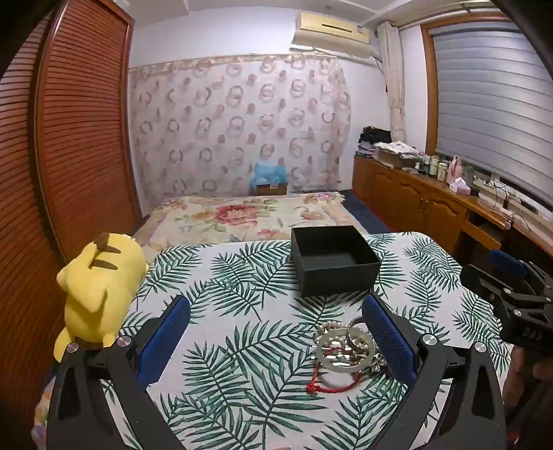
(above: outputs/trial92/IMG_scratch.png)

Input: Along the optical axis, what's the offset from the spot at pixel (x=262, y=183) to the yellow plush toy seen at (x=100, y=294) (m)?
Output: -1.68 m
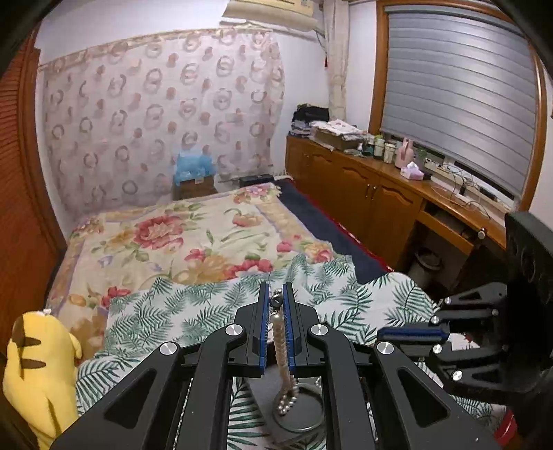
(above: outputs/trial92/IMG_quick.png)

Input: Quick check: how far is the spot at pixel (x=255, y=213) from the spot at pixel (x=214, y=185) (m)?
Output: 1.02 m
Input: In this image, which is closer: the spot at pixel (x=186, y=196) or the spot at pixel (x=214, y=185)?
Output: The spot at pixel (x=186, y=196)
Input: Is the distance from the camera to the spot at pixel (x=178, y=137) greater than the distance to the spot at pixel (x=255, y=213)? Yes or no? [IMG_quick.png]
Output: Yes
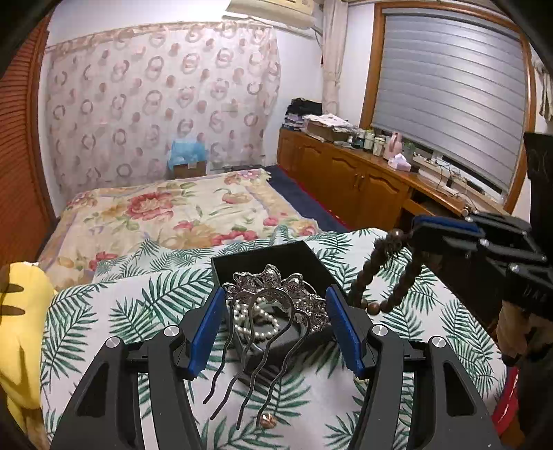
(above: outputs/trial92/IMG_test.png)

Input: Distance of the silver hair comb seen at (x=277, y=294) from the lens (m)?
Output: 0.12 m
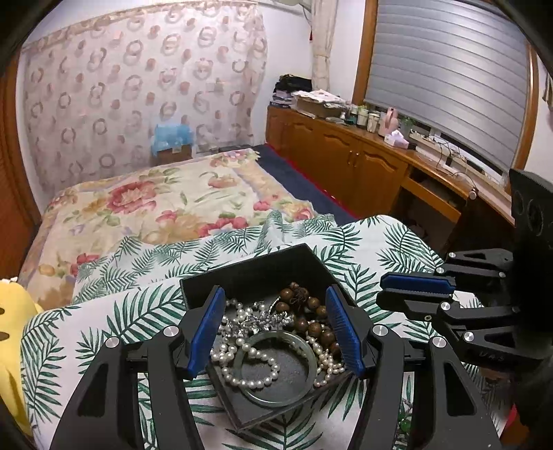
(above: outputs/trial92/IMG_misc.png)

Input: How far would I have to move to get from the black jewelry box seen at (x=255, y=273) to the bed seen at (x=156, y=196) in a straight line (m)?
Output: 0.86 m
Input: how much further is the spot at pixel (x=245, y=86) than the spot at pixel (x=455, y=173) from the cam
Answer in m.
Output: 0.64 m
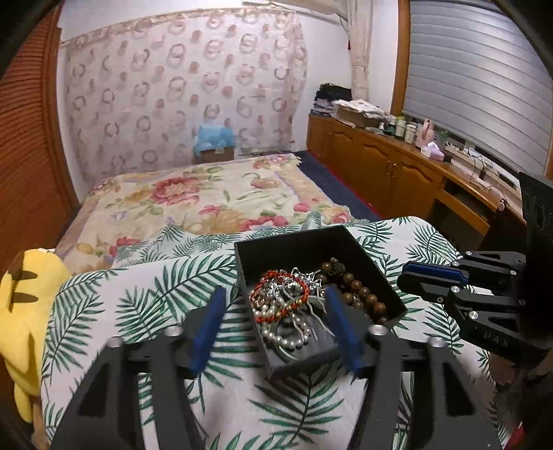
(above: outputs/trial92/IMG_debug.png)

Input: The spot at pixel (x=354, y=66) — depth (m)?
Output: 1.47 m
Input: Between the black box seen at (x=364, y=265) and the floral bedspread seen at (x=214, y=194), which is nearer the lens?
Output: The black box
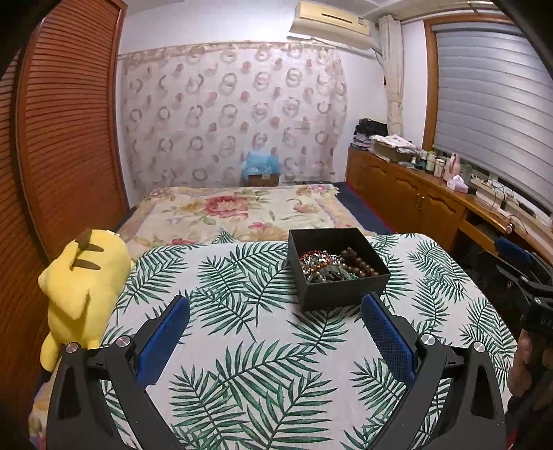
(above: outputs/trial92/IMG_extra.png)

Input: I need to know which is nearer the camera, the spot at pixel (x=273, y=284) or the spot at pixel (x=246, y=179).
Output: The spot at pixel (x=273, y=284)
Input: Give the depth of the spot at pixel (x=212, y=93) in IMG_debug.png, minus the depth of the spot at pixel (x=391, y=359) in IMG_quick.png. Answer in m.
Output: 1.47 m
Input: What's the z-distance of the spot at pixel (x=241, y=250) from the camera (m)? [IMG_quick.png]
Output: 0.89 m
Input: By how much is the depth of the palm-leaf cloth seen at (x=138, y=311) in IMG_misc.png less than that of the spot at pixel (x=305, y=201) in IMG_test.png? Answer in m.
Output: 0.98 m
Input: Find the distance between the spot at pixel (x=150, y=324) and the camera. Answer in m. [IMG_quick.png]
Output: 0.52 m
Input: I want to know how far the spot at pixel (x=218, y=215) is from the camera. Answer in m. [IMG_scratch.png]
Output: 1.28 m
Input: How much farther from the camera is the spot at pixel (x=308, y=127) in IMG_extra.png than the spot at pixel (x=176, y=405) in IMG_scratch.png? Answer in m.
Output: 1.80 m
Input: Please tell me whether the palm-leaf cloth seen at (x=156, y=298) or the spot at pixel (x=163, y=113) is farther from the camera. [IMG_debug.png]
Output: The spot at pixel (x=163, y=113)
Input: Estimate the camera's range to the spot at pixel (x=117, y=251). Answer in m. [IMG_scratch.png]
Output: 0.54 m
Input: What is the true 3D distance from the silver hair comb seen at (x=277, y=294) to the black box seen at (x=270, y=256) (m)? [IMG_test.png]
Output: 0.15 m
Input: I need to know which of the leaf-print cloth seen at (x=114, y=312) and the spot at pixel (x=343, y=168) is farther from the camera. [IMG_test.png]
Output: The spot at pixel (x=343, y=168)
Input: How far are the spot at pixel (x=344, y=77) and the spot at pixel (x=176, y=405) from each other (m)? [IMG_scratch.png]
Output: 2.63 m
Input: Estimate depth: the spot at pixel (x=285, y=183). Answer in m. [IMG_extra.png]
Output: 2.22 m
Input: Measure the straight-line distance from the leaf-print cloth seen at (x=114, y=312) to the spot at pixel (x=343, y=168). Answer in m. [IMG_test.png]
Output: 1.63 m
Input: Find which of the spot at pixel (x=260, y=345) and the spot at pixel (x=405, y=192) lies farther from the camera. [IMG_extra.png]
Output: The spot at pixel (x=405, y=192)
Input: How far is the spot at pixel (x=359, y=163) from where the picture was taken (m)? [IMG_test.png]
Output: 1.40 m
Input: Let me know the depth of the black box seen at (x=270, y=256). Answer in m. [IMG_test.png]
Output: 0.28 m
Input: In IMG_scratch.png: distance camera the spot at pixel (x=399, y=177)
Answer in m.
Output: 1.56 m
